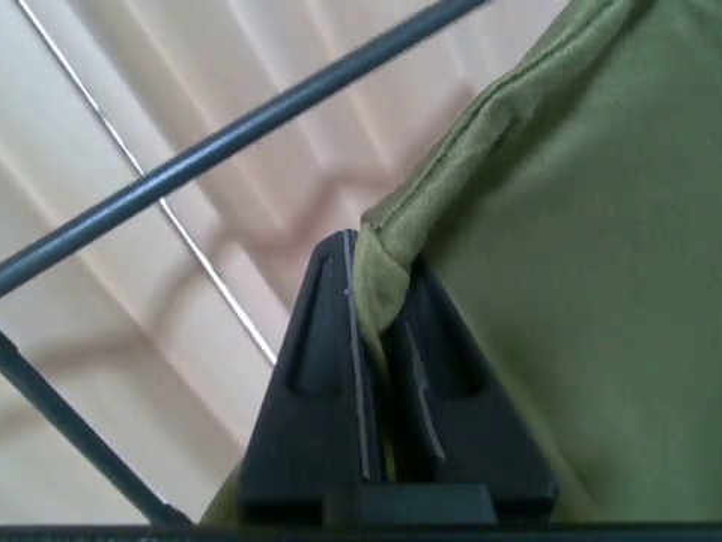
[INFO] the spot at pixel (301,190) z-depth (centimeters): 58.3
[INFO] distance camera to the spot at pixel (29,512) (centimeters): 57.7
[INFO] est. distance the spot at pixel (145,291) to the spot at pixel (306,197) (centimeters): 21.9
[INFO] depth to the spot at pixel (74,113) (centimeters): 45.3
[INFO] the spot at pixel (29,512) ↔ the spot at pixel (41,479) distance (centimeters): 4.5
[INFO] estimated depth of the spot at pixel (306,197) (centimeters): 58.8
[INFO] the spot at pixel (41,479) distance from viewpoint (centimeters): 57.8
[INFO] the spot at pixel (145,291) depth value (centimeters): 54.7
